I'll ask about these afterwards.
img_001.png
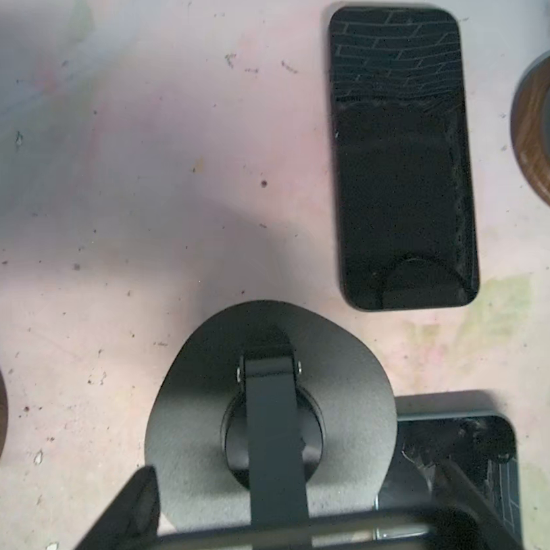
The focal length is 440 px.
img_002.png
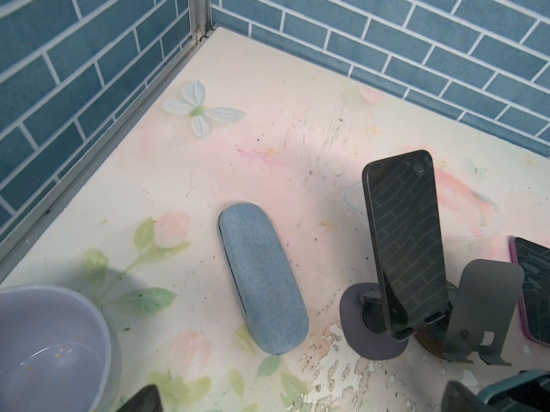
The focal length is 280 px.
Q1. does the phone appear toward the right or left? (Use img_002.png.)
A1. right

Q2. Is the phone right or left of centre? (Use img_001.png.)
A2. right

